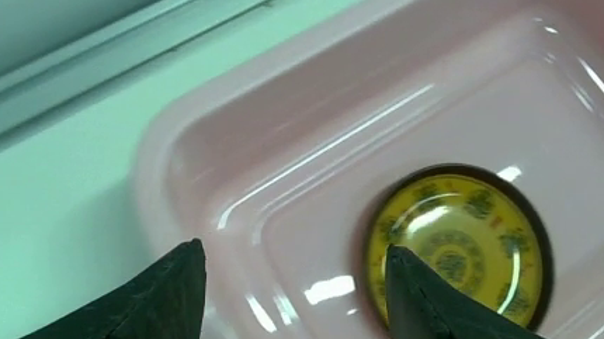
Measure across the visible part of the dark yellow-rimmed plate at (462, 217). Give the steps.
True span ~ 14.4 cm
Edges: (365, 241), (551, 249)
Span in the image = sqrt((551 - 365)**2 + (249 - 241)**2) = 186 px
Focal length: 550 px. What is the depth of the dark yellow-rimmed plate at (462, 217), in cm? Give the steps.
Distance from the camera = focal length * true span / span in the image = 550 * 14.4 / 186 = 42.6 cm
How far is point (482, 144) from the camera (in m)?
0.452
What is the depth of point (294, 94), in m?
0.326
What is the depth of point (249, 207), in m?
0.410
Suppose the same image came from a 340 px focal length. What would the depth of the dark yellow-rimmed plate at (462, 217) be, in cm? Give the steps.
Distance from the camera = focal length * true span / span in the image = 340 * 14.4 / 186 = 26.3 cm
